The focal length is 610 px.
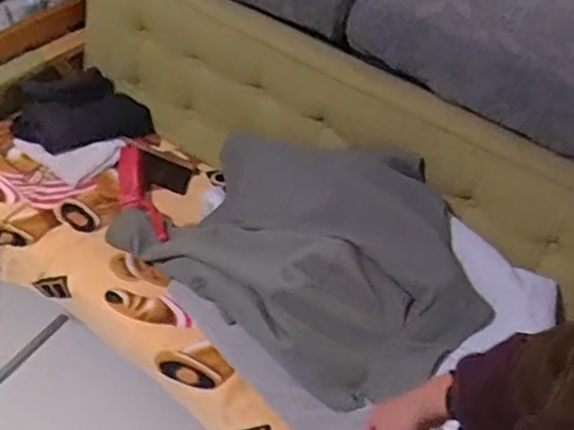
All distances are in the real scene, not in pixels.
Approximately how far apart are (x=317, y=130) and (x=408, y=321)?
513 millimetres

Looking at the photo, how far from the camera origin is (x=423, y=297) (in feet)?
3.645

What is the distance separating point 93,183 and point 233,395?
65.3cm

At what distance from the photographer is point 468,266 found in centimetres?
115.9

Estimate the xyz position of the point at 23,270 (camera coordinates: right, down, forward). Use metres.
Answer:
(-0.568, 0.122, 1.338)

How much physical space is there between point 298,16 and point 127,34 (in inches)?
19.97

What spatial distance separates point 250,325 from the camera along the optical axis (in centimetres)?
108.2

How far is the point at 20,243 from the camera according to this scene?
4.427ft

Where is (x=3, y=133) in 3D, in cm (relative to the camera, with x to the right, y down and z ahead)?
(-70.0, -19.9, 155.6)

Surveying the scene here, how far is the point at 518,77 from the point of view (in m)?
1.161

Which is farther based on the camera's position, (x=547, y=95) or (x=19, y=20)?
(x=19, y=20)

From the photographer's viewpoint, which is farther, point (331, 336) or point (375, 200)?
point (375, 200)

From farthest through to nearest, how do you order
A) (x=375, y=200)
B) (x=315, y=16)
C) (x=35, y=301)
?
(x=35, y=301) → (x=315, y=16) → (x=375, y=200)

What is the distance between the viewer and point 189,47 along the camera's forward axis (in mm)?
1527

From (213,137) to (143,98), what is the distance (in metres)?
0.230

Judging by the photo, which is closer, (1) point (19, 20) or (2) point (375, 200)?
(2) point (375, 200)

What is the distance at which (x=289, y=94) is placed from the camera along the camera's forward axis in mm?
1382

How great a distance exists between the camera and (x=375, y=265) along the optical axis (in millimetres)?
1130

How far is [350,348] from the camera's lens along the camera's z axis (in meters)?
1.064

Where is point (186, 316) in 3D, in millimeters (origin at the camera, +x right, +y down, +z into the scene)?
(-199, 204, 1218)

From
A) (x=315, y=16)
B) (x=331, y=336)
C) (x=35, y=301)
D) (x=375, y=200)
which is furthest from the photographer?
(x=35, y=301)

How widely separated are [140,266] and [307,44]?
58.9 centimetres

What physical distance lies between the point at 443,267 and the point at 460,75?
1.246ft
